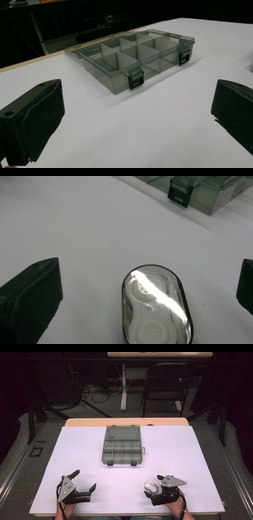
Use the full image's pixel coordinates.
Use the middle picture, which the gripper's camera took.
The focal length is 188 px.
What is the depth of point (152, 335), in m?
0.103
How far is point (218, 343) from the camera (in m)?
0.117
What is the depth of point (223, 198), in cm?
19.4
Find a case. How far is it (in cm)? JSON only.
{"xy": [156, 313], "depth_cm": 11.0}
